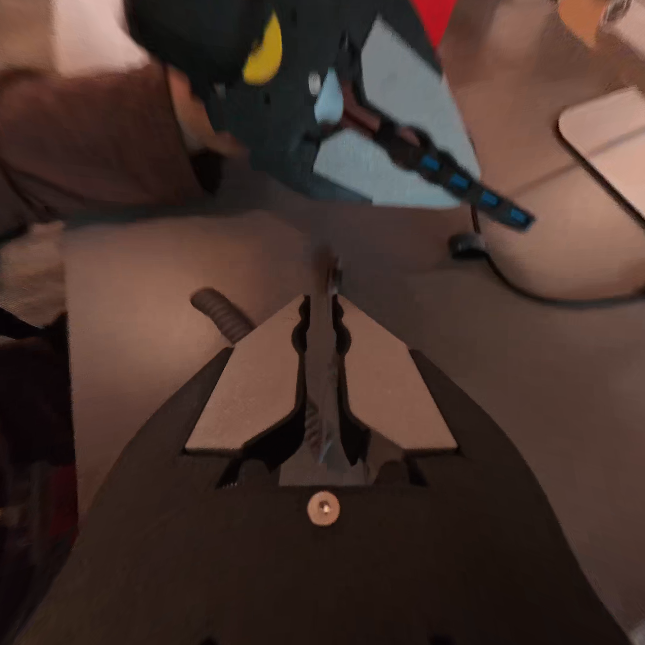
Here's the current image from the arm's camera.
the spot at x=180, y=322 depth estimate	19.7 centimetres
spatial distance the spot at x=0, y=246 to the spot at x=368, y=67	34.6 centimetres
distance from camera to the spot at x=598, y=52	18.5 centimetres
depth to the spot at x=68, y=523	24.4 centimetres
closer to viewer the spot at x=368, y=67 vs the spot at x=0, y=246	the spot at x=368, y=67
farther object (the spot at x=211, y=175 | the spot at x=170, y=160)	the spot at x=211, y=175
